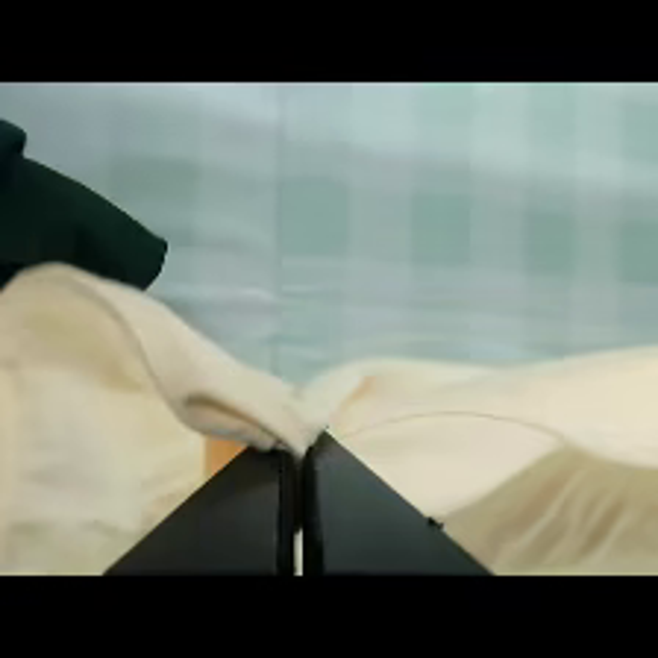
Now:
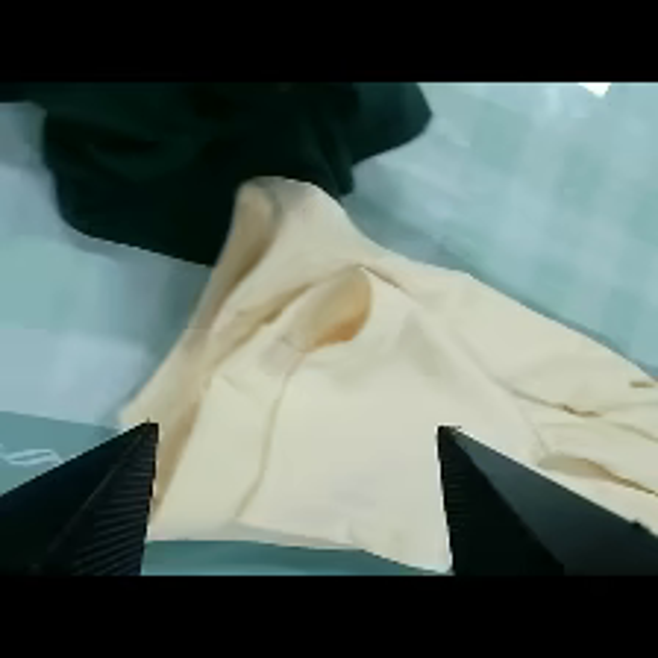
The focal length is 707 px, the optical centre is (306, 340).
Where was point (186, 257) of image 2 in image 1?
out of view
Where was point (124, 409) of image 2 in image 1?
out of view
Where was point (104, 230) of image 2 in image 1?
out of view
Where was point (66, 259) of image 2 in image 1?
out of view
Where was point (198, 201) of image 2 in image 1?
out of view
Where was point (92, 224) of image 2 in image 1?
out of view
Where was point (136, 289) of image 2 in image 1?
out of view
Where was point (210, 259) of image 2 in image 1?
out of view
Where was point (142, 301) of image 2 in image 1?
out of view
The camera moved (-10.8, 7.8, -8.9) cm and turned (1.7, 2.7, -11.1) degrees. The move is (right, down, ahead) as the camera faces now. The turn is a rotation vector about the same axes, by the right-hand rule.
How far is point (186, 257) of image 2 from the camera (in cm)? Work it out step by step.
Match in image 1: out of view, so can't triangulate
Estimated depth ≈ 34.7 cm
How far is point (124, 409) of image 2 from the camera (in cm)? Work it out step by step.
Match in image 1: out of view, so can't triangulate
Estimated depth ≈ 34.6 cm
